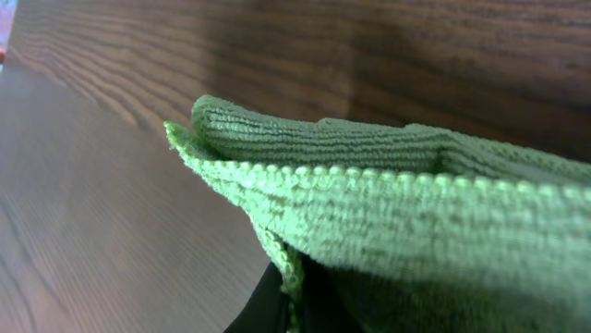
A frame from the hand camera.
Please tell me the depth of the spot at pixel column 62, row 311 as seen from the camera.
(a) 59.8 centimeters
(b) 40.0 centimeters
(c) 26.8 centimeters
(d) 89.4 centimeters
c
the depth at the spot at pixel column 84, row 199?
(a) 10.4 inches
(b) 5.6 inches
a
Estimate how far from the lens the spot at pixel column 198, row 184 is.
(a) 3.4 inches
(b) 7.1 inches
b
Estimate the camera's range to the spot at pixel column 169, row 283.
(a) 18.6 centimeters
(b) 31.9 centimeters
a
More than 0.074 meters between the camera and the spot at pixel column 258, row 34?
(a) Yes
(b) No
a
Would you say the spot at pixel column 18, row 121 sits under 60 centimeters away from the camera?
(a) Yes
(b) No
a
